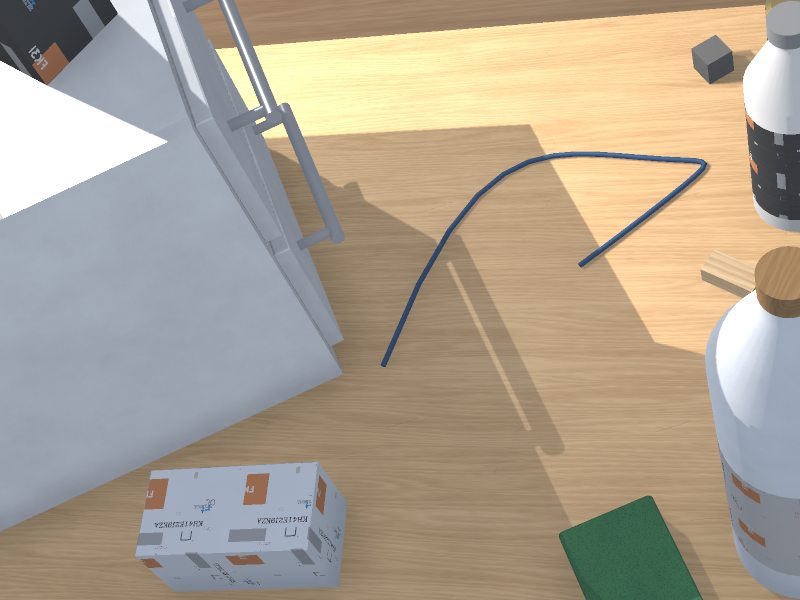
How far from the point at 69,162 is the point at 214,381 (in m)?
0.24

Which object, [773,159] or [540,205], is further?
[540,205]

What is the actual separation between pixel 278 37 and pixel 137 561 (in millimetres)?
838

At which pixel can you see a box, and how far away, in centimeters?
(243,527), 90.3 centimeters

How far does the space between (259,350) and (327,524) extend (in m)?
0.14

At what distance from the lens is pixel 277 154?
1.18 metres

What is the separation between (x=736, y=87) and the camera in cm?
108.2

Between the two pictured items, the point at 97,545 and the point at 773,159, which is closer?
the point at 773,159

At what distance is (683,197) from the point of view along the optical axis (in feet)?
3.40

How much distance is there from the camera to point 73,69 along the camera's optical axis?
2.805ft

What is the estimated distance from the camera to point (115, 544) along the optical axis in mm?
1007

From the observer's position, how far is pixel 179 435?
1.02 meters

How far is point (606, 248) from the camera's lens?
1029mm

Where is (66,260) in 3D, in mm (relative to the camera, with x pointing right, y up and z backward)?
(-211, 25, -842)

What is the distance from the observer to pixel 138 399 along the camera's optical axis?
97.4 centimetres

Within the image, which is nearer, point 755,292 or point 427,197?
point 755,292

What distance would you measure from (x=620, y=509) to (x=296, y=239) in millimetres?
323

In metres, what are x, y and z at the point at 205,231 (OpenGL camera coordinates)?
(-0.126, 0.044, -0.864)
